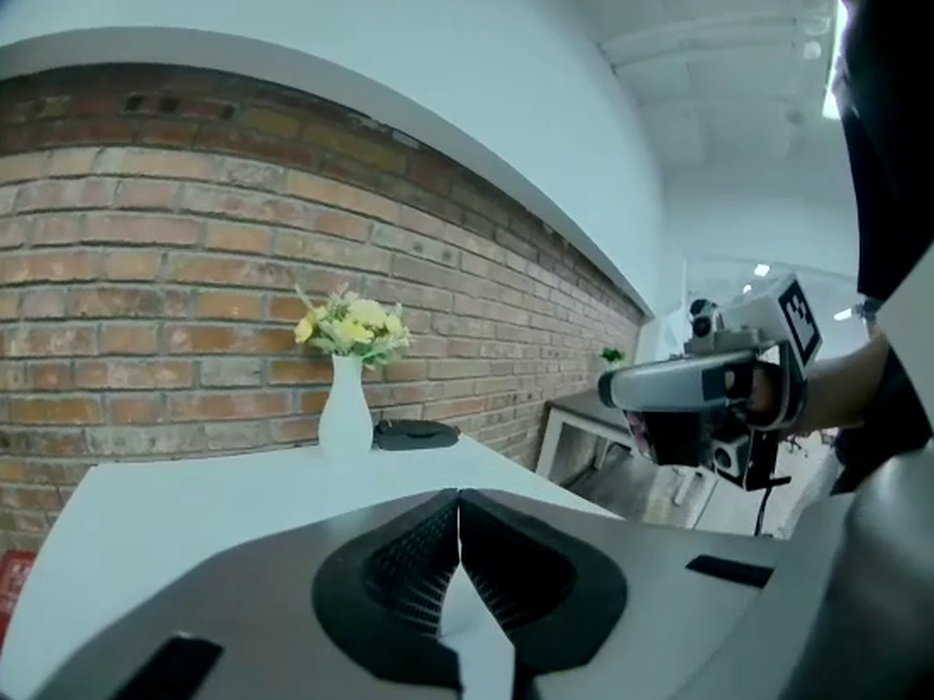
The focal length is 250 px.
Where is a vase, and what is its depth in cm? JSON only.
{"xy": [344, 433], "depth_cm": 43.7}
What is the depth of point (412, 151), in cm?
48.3
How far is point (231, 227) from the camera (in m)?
0.316
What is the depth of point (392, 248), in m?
0.517
